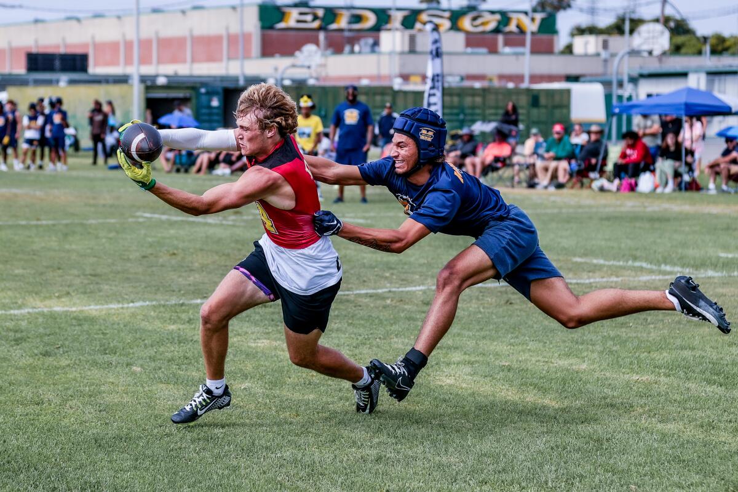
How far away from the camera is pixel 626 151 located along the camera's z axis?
77.1ft

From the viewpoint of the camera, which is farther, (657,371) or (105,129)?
(105,129)

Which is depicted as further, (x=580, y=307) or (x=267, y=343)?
(x=267, y=343)

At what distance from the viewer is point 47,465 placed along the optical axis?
492cm

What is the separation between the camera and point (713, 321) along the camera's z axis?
241 inches

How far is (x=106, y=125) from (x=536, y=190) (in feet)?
51.4

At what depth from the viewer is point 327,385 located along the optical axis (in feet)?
21.8

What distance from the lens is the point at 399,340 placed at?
25.9 feet

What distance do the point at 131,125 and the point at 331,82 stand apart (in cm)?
6936

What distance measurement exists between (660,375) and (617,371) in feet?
0.93

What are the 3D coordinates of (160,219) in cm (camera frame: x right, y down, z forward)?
(-329, -42, 1639)

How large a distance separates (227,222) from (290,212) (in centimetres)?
1074

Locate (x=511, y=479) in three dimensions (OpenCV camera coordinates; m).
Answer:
(0.66, 1.08, 4.78)

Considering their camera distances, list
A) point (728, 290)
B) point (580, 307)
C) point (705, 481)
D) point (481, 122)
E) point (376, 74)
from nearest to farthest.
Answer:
1. point (705, 481)
2. point (580, 307)
3. point (728, 290)
4. point (481, 122)
5. point (376, 74)

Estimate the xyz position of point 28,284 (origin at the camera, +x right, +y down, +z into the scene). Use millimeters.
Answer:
(-3315, 371, 10094)

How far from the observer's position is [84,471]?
15.9ft

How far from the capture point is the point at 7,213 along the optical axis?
1662cm

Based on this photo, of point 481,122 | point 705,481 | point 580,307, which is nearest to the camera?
point 705,481

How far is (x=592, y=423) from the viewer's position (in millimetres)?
5742

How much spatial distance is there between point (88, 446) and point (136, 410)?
70 cm

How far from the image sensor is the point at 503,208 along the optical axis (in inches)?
245

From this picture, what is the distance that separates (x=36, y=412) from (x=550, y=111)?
41355 millimetres

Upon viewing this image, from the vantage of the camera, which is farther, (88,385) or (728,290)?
(728,290)
